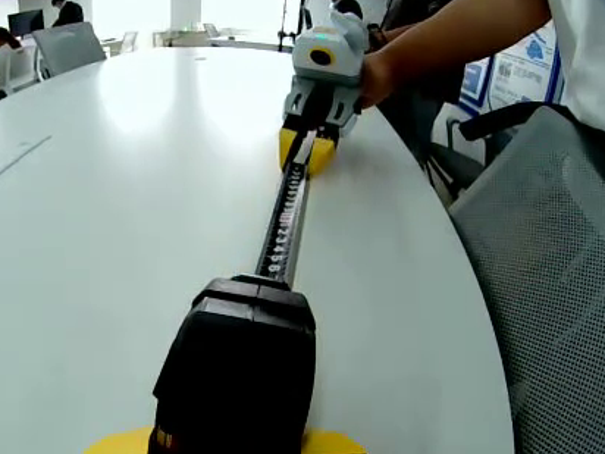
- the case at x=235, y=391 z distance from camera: 0.071 m
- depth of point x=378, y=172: 0.399 m
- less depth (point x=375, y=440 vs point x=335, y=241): point x=375, y=440
